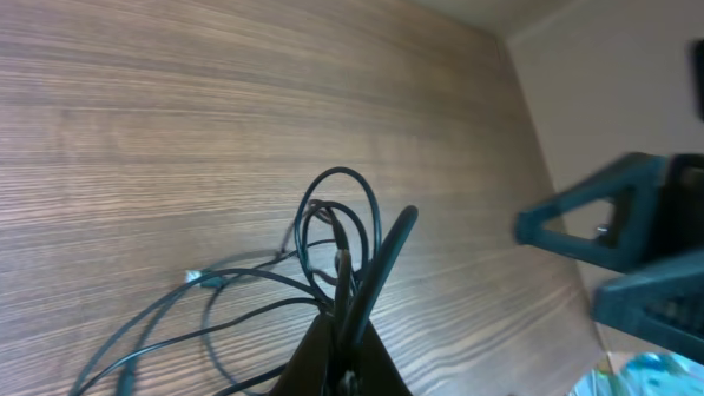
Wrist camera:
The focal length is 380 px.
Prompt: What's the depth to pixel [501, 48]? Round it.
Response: That's 37 in.

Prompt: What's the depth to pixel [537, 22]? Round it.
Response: That's 36 in.

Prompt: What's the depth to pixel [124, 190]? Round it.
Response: That's 13 in.

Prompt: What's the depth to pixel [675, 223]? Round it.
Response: That's 8 in.

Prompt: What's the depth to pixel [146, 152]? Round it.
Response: That's 14 in.

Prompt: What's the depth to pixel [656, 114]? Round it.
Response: That's 30 in.

